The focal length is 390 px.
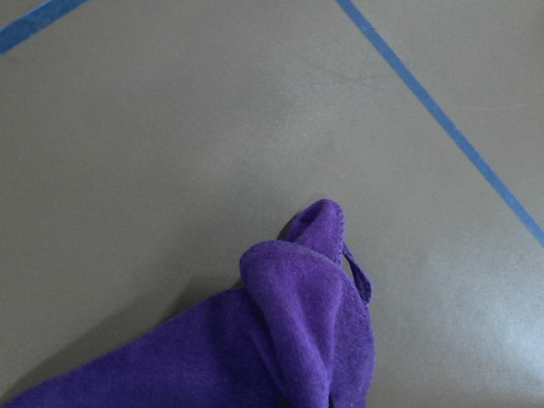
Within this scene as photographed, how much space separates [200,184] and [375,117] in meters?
0.127

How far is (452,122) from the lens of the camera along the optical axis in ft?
0.937

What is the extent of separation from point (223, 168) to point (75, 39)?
0.097 m

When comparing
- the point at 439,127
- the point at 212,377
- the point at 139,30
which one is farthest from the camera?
the point at 439,127

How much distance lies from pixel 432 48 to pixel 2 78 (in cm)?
27.2

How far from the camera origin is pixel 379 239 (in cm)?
24.6

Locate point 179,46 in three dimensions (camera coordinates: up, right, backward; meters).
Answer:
(0.086, -0.051, -0.215)

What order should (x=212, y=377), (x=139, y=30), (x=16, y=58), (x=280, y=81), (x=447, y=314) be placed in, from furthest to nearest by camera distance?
(x=447, y=314)
(x=280, y=81)
(x=139, y=30)
(x=16, y=58)
(x=212, y=377)

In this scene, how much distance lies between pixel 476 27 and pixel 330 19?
0.450ft

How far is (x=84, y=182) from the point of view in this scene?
18.7cm

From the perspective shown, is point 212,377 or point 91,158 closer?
point 212,377

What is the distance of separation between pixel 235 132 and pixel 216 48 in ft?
0.162

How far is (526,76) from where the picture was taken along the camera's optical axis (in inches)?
12.84

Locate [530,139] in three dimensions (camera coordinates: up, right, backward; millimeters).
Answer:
(51, 208, -316)

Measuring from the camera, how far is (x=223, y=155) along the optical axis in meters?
0.215

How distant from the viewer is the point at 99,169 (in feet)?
0.623

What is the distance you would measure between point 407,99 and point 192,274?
188 millimetres

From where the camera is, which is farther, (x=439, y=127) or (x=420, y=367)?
(x=439, y=127)

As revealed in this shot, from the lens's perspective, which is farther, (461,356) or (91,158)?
(461,356)

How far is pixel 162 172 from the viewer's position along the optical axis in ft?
0.658

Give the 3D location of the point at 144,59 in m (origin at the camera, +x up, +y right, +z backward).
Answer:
(0.075, -0.068, -0.207)

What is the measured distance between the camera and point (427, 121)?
276 mm

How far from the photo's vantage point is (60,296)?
176 mm
